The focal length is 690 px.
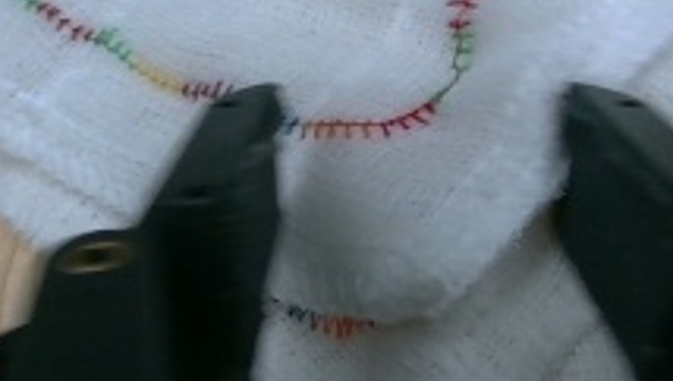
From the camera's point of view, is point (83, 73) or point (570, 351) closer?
point (570, 351)

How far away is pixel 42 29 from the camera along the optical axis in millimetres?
144

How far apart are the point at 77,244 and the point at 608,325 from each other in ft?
0.213

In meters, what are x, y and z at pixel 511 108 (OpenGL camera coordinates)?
(0.026, 0.012, -0.098)

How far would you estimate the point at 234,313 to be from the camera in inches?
3.16

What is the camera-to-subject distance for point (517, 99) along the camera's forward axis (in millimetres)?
98

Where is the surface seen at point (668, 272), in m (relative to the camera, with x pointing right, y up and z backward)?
(0.037, -0.009, -0.073)

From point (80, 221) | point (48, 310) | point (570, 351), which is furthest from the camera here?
point (80, 221)

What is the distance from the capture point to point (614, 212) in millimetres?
83

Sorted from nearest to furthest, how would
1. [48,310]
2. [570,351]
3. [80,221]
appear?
[48,310] < [570,351] < [80,221]

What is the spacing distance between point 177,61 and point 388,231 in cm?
6.1

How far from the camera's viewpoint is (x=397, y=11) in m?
0.126

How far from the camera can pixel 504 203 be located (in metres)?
0.095

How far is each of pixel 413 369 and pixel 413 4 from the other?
0.217 feet

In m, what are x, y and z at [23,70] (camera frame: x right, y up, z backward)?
(-0.063, 0.024, -0.141)

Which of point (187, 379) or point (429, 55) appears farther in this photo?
point (429, 55)

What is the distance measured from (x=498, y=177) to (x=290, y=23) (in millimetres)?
58

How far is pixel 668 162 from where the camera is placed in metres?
0.077

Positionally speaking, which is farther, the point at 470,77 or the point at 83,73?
the point at 83,73

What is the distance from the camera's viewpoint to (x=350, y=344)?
10.2 centimetres

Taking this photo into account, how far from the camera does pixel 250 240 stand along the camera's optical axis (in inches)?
3.22

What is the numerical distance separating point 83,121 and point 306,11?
4.8 cm

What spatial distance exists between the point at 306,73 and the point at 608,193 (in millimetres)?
60
